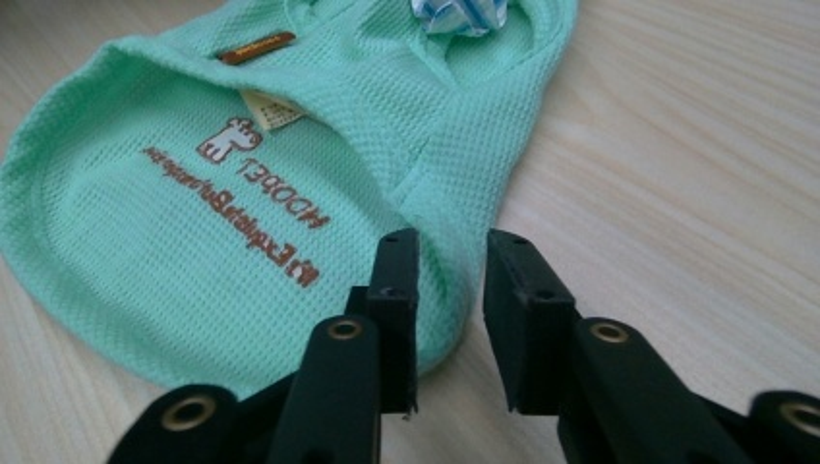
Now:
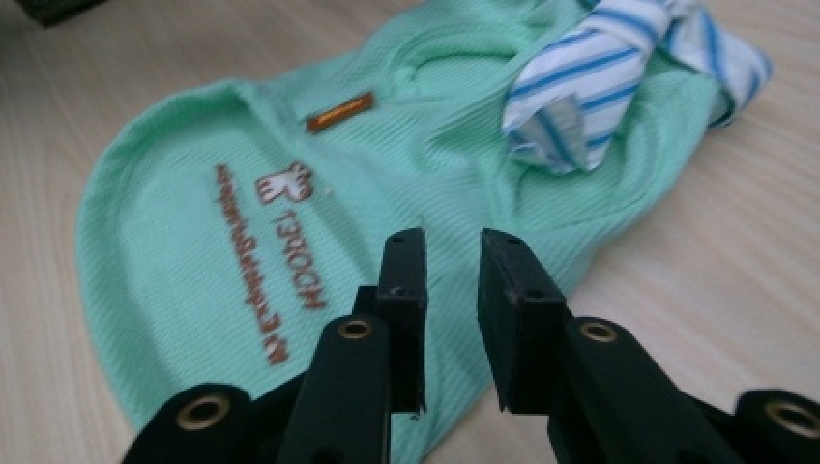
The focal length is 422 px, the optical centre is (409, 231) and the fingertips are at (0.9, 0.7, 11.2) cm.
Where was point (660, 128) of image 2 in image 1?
out of view
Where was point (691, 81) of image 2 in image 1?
out of view
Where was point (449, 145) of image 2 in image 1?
[377, 34]
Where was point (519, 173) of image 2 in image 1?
[443, 51]
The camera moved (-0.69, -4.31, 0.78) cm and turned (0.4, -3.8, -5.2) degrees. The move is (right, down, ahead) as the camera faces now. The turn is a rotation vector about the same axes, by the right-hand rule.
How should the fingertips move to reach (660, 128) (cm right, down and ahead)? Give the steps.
In image 1: out of view, so can't triangulate
Depth ≈ 14.4 cm
Right of the camera ≈ 8.7 cm
Down from the camera ≈ -3.6 cm
From the fingertips = (right, down, depth) - fingertips = (8.7, -3.6, 14.4) - (0.9, 0.7, 11.2) = (7.8, -4.3, 3.2) cm
Between the fingers? no
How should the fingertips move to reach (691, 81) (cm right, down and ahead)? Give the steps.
In image 1: out of view, so can't triangulate
Depth ≈ 14.6 cm
Right of the camera ≈ 9.9 cm
Down from the camera ≈ -5.3 cm
From the fingertips = (right, down, depth) - fingertips = (9.9, -5.3, 14.6) - (0.9, 0.7, 11.2) = (9.0, -6.0, 3.4) cm
Between the fingers? no
